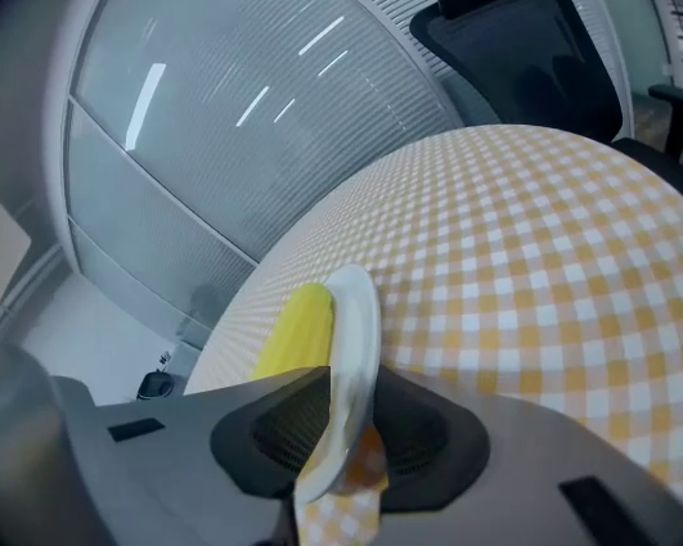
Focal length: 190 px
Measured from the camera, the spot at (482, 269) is 105 mm away.
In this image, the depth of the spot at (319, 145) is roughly 600 mm.
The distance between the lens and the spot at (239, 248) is 921 mm.
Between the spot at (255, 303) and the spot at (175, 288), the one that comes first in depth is the spot at (255, 303).
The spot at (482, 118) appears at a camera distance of 467 mm.
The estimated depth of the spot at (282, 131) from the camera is 570 mm.
